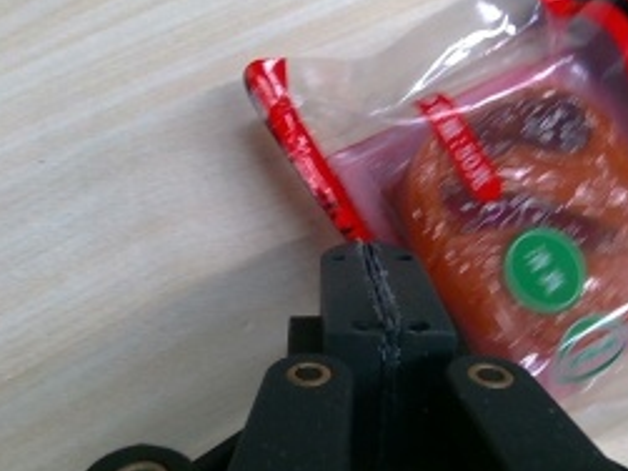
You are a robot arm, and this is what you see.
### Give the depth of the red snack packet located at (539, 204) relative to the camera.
approximately 5.0in

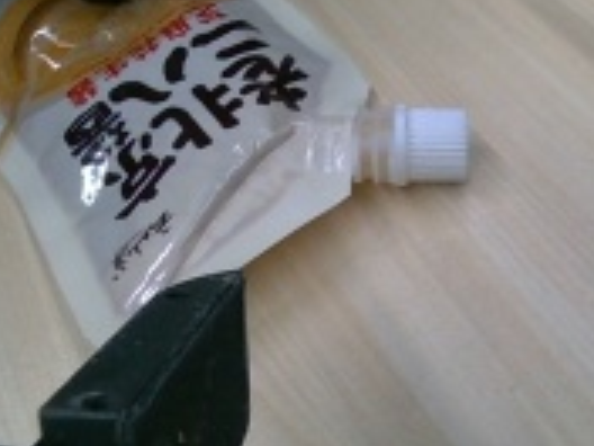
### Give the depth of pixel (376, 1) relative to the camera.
approximately 8.8in

